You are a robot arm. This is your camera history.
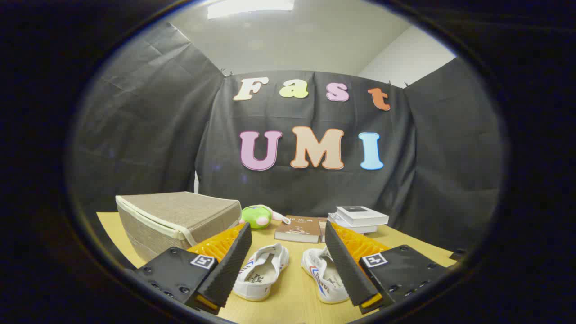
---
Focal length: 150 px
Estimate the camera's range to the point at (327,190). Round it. 94cm
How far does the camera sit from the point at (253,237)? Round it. 49cm
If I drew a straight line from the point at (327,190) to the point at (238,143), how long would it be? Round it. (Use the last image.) 72cm
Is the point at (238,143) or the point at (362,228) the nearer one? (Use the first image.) The point at (362,228)
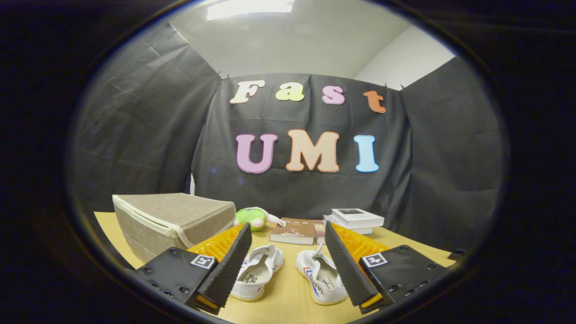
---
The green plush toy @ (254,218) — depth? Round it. 53cm
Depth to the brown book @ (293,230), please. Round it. 53cm
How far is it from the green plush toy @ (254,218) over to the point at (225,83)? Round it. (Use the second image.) 135cm
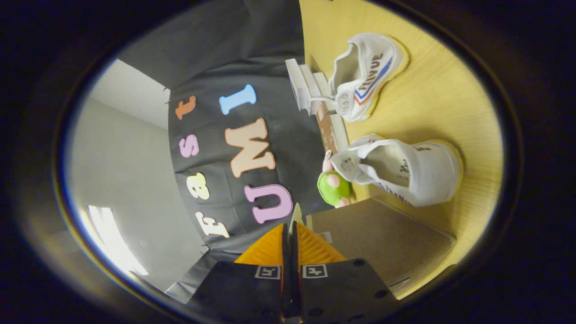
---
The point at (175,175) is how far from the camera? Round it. 103cm
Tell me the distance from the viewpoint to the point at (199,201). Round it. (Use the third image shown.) 102cm
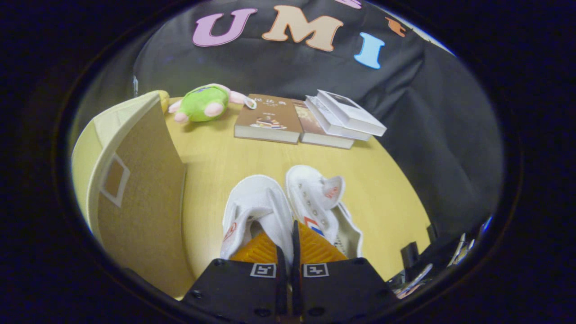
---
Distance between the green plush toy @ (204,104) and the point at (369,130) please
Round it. 45cm
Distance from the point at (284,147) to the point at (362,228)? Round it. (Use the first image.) 74cm
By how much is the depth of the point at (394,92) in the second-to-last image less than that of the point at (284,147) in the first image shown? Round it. 84cm
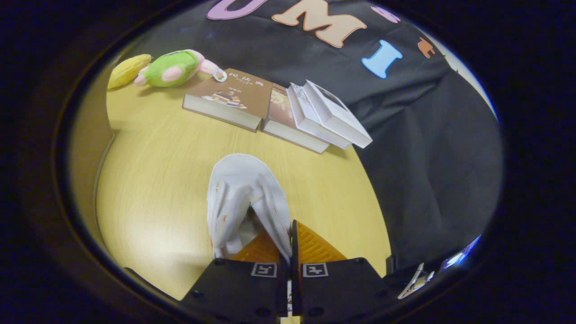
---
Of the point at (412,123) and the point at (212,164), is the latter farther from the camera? No
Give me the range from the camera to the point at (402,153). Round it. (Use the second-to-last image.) 77cm
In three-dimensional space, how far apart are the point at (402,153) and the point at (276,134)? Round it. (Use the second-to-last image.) 88cm
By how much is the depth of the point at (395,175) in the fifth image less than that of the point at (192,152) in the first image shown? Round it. 21cm
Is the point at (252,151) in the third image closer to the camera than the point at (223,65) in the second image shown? Yes
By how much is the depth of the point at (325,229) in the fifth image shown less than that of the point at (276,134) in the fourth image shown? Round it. 12cm
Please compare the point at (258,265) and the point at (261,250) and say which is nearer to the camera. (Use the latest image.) The point at (258,265)
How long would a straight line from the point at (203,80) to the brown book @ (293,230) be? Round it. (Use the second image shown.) 146cm
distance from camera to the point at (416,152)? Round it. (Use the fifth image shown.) 62cm
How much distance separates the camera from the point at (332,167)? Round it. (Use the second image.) 96cm
